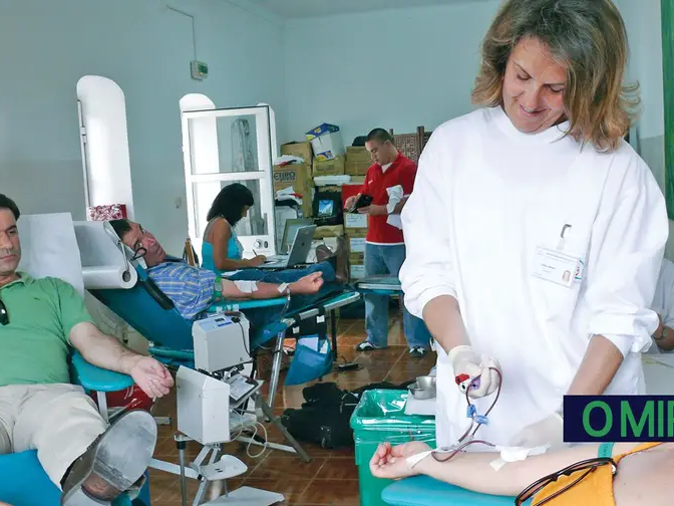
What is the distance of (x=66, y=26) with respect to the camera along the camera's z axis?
15.7 feet

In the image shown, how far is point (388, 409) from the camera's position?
2292 mm

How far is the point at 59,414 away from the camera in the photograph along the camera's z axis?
2.18 meters

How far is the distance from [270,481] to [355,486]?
0.35 meters

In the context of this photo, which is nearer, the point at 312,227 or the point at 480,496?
the point at 480,496

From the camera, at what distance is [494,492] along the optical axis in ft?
3.99

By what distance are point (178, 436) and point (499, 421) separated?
1436 mm

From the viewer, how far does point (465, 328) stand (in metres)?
1.38

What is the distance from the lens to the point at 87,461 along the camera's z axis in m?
1.87

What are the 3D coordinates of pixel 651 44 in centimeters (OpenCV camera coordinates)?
(185, -122, 419)

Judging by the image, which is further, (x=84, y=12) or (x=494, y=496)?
(x=84, y=12)

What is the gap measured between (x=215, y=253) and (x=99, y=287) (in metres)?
1.65

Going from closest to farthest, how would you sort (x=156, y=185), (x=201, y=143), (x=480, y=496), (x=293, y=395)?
(x=480, y=496) < (x=293, y=395) < (x=156, y=185) < (x=201, y=143)

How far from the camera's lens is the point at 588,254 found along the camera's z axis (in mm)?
1290

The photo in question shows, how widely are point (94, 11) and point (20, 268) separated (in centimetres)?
293

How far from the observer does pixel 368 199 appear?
5.49 m

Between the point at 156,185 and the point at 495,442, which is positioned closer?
the point at 495,442

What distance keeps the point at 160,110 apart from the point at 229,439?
162 inches

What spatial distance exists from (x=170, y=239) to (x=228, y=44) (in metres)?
2.27

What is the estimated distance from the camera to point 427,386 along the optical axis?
2344 millimetres

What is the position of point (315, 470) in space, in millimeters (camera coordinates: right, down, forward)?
(-90, 912, 3071)

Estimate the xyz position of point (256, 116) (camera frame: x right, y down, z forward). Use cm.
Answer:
(-68, -115, 622)

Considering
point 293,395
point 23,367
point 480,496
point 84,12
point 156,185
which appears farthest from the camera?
point 156,185
